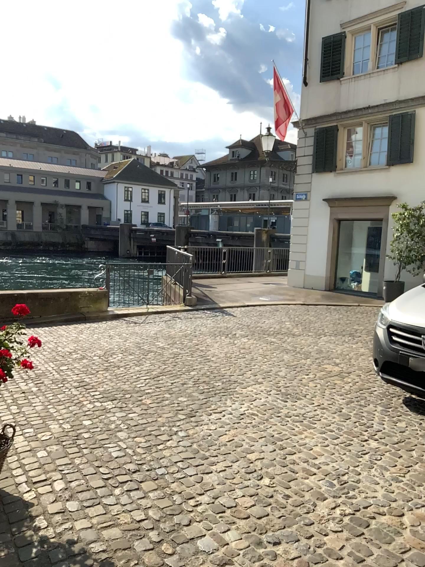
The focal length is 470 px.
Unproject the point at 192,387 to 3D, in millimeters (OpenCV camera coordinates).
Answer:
(-209, 1062, 4754)

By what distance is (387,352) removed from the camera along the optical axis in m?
4.57

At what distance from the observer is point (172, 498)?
2.70 meters

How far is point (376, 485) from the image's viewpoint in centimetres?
290

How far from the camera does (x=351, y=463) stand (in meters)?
3.17

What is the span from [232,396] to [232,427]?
730mm

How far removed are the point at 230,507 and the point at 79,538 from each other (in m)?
0.80

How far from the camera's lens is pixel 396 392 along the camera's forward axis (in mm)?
4656

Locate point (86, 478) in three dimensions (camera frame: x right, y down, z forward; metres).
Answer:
(-0.78, 1.21, 2.92)

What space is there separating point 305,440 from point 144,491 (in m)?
1.32

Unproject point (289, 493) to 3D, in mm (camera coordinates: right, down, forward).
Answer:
(447, 1237, 2760)

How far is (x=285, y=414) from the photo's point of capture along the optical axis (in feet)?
13.3

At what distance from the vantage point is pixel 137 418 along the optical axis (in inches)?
156

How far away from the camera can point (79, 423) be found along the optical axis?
3867 millimetres

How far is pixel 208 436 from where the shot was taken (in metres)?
3.58
